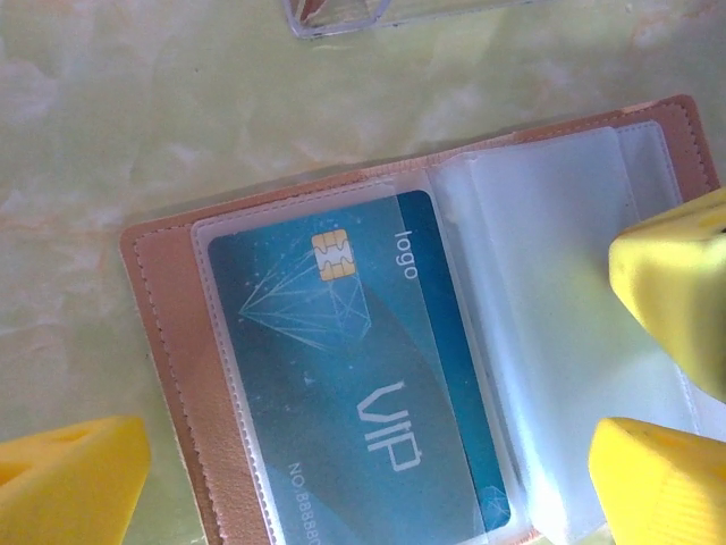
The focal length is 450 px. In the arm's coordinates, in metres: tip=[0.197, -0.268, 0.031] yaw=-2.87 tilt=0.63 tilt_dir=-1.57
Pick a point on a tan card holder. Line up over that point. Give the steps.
Tan card holder: at (169, 341)
Where the gripper would land: (360, 402)
Gap right in the image ~ -0.044 m
Gap up in the image ~ 0.014 m
Image right, in the arm's axes = (cos(yaw), sin(yaw)) = (cos(-2.87), sin(-2.87)) = (-0.963, -0.268)
Image up, in the arm's axes = (-sin(yaw), cos(yaw)) = (0.268, -0.963)
Move = gap right * image right + gap up * image up = -0.044 * (-0.963, -0.268) + 0.014 * (0.268, -0.963) = (0.046, -0.002) m
Goal = tip + move = (0.197, -0.268) + (0.046, -0.002) = (0.243, -0.270) m
Length of the move = sqrt(0.046**2 + (-0.002)**2) = 0.046 m
Lined up already (within 0.02 m)? 0.046 >= 0.02, so no
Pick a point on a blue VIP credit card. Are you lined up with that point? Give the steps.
Blue VIP credit card: at (352, 386)
Where the gripper would land: (360, 402)
Gap right in the image ~ -0.002 m
Gap up in the image ~ 0.005 m
Image right, in the arm's axes = (cos(yaw), sin(yaw)) = (cos(-2.87), sin(-2.87)) = (-0.963, -0.268)
Image up, in the arm's axes = (-sin(yaw), cos(yaw)) = (0.268, -0.963)
Move = gap right * image right + gap up * image up = -0.002 * (-0.963, -0.268) + 0.005 * (0.268, -0.963) = (0.003, -0.004) m
Goal = tip + move = (0.197, -0.268) + (0.003, -0.004) = (0.200, -0.272) m
Length of the move = sqrt(0.003**2 + (-0.004)**2) = 0.005 m
Lined up (within 0.02 m)? 0.005 < 0.02, so yes
